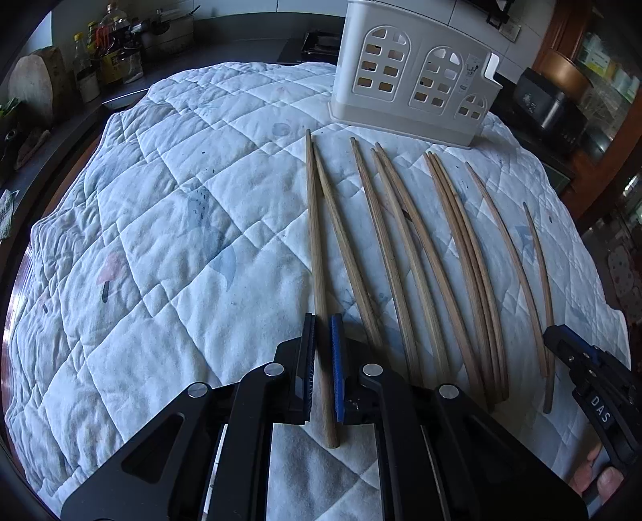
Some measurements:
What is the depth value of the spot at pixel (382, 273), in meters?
0.148 meters
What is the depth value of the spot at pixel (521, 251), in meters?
0.184 meters
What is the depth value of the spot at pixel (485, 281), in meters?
0.151 meters
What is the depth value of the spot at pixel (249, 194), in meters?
0.166 meters
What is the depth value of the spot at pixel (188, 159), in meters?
0.181 meters
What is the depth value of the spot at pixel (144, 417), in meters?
0.083 meters
